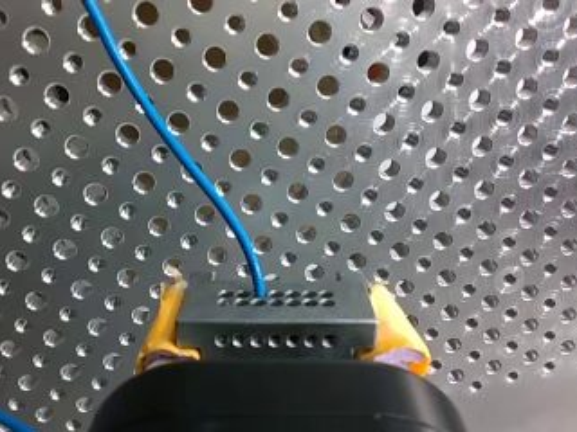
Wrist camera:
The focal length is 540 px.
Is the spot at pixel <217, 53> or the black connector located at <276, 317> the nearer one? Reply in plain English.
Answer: That would be the black connector located at <276, 317>.
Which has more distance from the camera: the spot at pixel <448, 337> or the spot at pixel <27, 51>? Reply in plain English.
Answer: The spot at pixel <448, 337>, it's more distant.
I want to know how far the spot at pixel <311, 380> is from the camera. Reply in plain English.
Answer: Looks like 79 millimeters.
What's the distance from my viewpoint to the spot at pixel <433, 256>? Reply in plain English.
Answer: Approximately 252 millimeters.
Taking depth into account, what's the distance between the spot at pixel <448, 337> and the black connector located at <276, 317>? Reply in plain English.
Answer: About 191 millimeters, straight-line.
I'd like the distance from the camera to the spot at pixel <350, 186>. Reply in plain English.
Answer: 232 millimeters, roughly.
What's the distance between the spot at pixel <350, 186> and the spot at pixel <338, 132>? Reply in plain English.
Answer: Looks like 24 millimeters.
